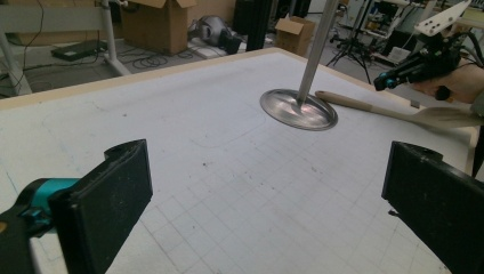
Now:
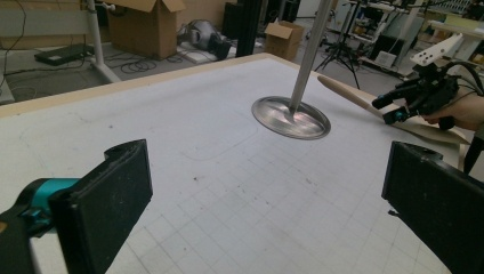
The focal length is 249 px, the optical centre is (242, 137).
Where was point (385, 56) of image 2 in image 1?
[398, 52]
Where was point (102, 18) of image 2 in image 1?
[115, 15]
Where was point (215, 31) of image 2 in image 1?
[225, 27]
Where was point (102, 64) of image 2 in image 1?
[115, 59]
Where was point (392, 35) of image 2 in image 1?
[406, 31]
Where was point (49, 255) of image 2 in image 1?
hidden
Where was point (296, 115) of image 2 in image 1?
[303, 107]
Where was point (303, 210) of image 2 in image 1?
[307, 196]
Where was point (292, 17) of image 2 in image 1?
[304, 13]
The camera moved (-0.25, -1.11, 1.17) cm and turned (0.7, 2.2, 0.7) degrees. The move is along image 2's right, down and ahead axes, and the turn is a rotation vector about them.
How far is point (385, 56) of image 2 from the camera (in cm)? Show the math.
Match in image 1: (398, 52)
Lens distortion: small
With the camera's turn undone = (398, 52) rotated by (-0.7, -2.2, -0.7) degrees = (383, 55)
Shift in x = 383 - 385 = -2 px, too small to triangulate
Depth by eye: about 326.1 cm
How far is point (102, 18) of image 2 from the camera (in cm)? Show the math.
Match in image 1: (115, 15)
Lens distortion: small
With the camera's turn undone = (115, 15) rotated by (-0.7, -2.2, -0.7) degrees = (102, 18)
Shift in x = 102 - 102 = 0 px, too small to triangulate
Depth by eye: about 219.9 cm
